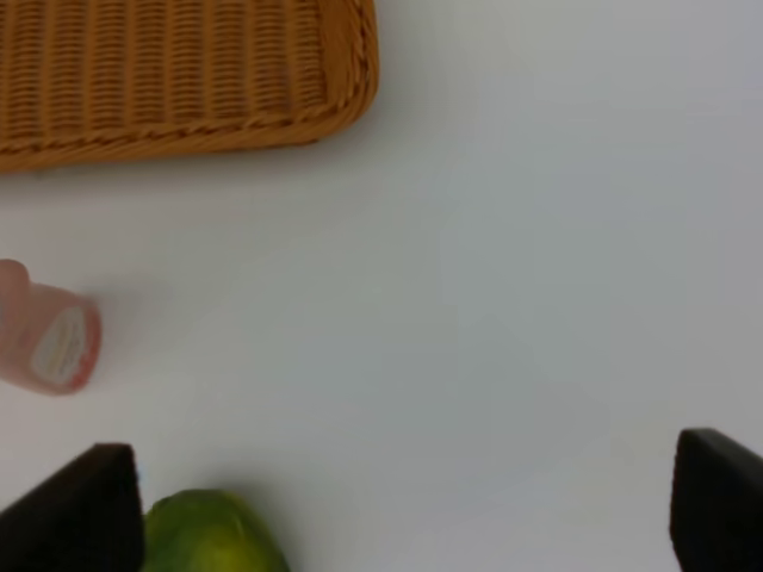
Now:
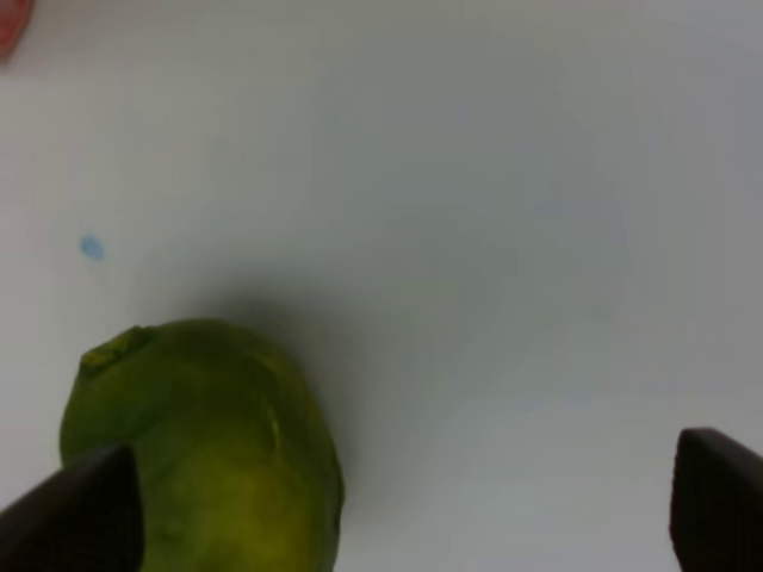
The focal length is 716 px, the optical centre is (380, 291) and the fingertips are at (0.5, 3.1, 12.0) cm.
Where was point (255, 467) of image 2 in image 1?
[230, 546]
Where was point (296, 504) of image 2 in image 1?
[255, 567]
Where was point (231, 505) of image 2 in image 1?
[220, 568]
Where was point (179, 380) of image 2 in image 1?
[187, 508]
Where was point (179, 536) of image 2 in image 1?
out of view
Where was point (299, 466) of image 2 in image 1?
[256, 545]
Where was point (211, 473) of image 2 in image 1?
[207, 553]
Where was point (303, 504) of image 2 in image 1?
[259, 567]
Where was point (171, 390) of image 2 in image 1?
[183, 514]
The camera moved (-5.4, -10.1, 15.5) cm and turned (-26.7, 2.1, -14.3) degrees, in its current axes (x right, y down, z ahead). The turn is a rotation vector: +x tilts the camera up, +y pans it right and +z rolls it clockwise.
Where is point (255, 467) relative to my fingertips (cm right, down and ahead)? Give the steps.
Same point in image 1: (230, 546)
Lens distortion: small
Without the rotation = (230, 546) rotated by (26.7, -2.1, 14.3) degrees = (193, 159)
Shift in y = 159 - 467 = -308 px
Pixels from centre = 159 - 291 = -132 px
Depth = (focal length * move down - pixels from centre * move ahead) / shift = (716 * (-10.1) - (-132) * 15.5) / (-308) = (-7231.6 - (-2046)) / (-308) = -5185.6 / (-308) = 16.8 cm
Right of the camera = (x - centre x) * depth / focal length = (255 - 380) * 16.8 / 716 = -2.9 cm
Down from the camera = (y - centre y) * depth / focal length = (467 - 291) * 16.8 / 716 = 4.1 cm
From the fingertips = (right, down, depth) - fingertips = (-2.9, 4.1, 16.8) - (0.5, 3.1, 12.0) = (-3.4, 1.0, 4.8) cm
Between the fingers? no
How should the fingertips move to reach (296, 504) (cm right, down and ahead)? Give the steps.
Same point in image 1: (255, 567)
Lens distortion: small
Without the rotation = (255, 567) rotated by (26.7, -2.1, 14.3) degrees = (214, 184)
Shift in y = 184 - 504 = -320 px
Pixels from centre = 184 - 291 = -107 px
Depth = (focal length * move down - pixels from centre * move ahead) / shift = (716 * (-10.1) - (-107) * 15.5) / (-320) = (-7231.6 - (-1658.5)) / (-320) = -5573.1 / (-320) = 17.4 cm
Right of the camera = (x - centre x) * depth / focal length = (296 - 380) * 17.4 / 716 = -2.0 cm
Down from the camera = (y - centre y) * depth / focal length = (504 - 291) * 17.4 / 716 = 5.2 cm
From the fingertips = (right, down, depth) - fingertips = (-2.0, 5.2, 17.4) - (0.5, 3.1, 12.0) = (-2.5, 2.1, 5.4) cm
Between the fingers? no
